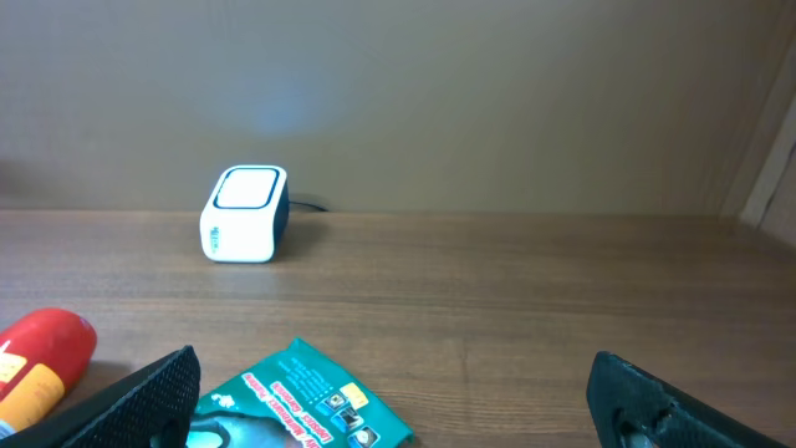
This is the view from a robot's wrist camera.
If you push the small white box near [246, 209] toward the centre of the photo, on which side of it are you, right or left? Answer: left
Relative to the green pack, is a leftward gripper move in the camera view a move toward or away from it? Answer: toward
In the camera image, if the gripper moves a little to the left, is it moving away from or toward the green pack? Answer: toward
